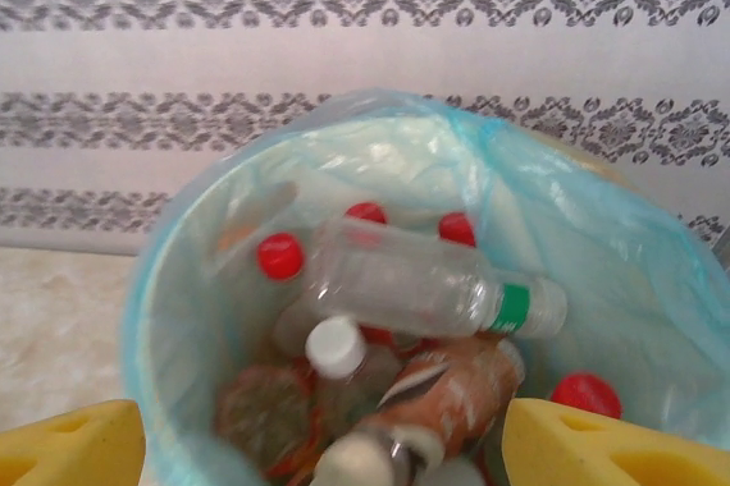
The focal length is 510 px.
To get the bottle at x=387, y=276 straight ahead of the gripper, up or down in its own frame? down
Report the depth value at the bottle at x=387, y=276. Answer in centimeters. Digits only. 29
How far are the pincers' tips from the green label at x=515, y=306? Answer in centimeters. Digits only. 24
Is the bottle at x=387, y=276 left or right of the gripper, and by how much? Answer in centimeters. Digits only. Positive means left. -4
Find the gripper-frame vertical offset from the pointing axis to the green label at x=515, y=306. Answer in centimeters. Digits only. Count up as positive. -10
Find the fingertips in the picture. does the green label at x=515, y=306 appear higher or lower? higher
